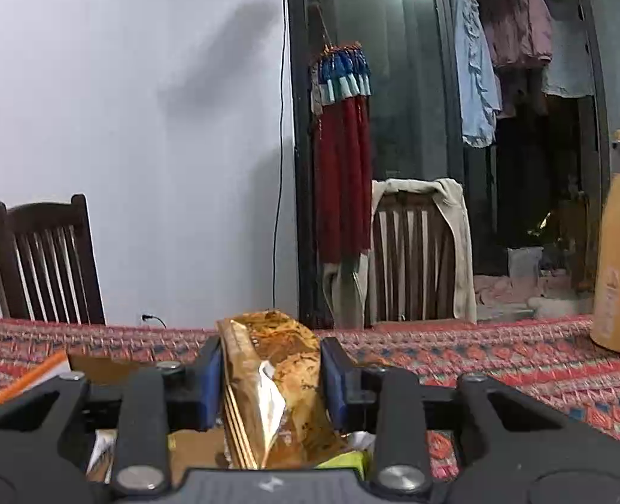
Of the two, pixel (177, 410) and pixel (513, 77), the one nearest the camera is pixel (177, 410).
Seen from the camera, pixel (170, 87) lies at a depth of 6.1 ft.
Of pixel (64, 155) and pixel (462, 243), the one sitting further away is pixel (462, 243).
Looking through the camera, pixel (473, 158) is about 10.0 ft away.
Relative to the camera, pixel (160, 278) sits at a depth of 6.1 ft.
